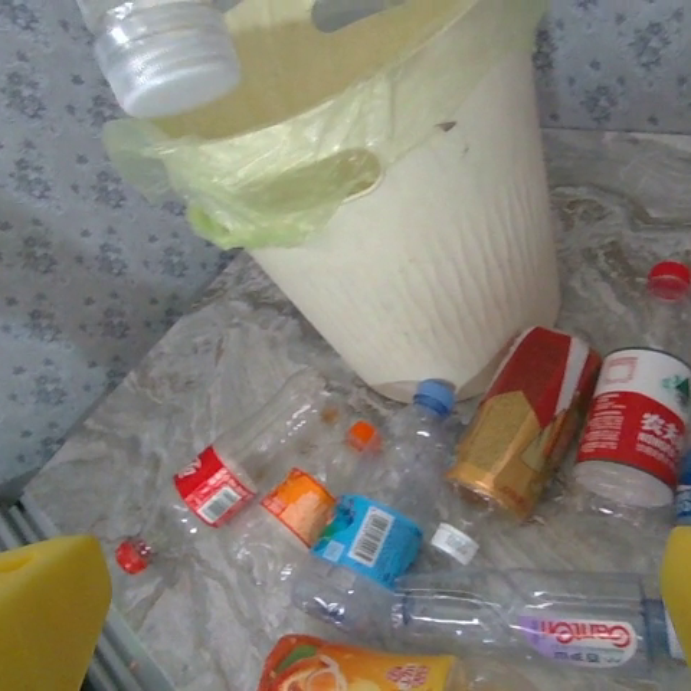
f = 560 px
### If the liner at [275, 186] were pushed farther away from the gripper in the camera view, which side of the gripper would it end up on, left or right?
left

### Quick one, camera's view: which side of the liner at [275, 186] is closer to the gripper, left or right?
right

